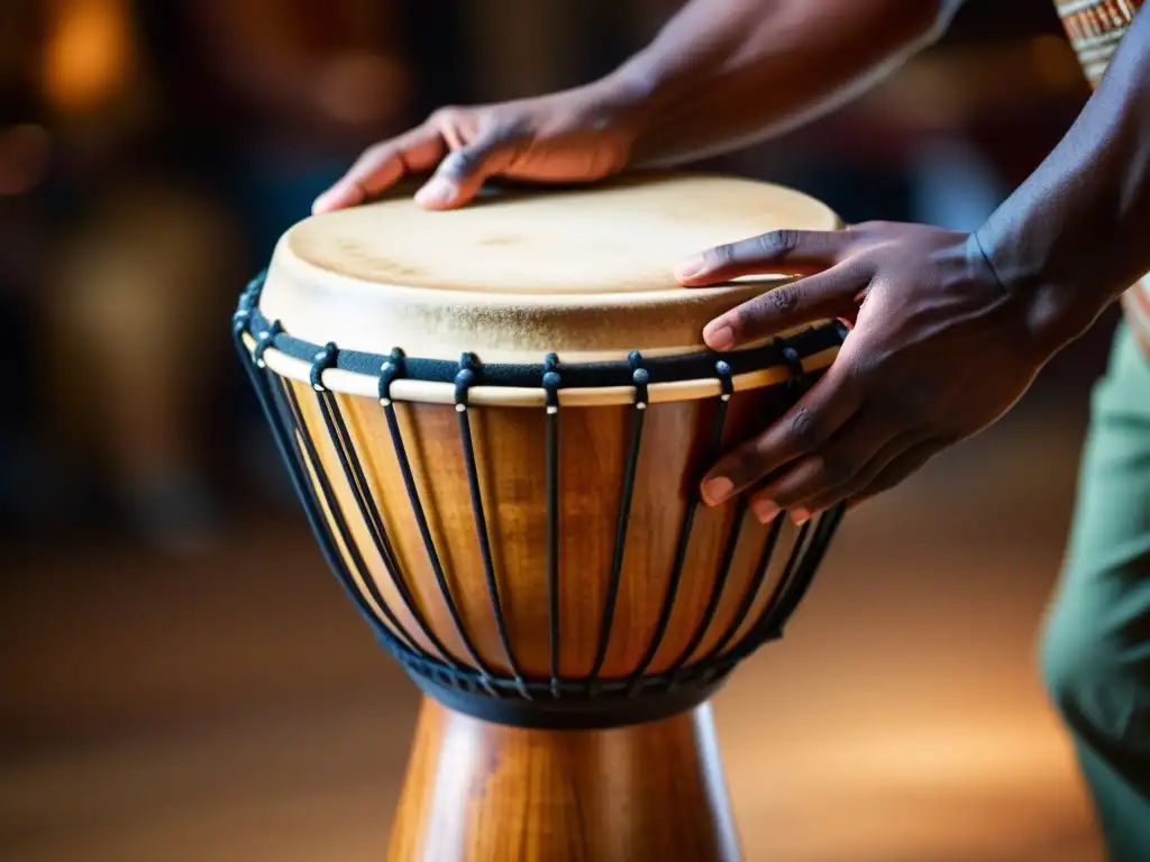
Based on this photo, what's the distance between the vertical rope seen at column 418, row 509 and the drum rim seen at column 531, row 376? A rough figure will do.
They're about 5 inches apart.
Is the leather band around drum seen at column 529, row 372 at less than 100 inches from the camera?
yes
the depth at the spot at pixel column 444, row 370? A rough figure will do.
The depth is 41 inches.
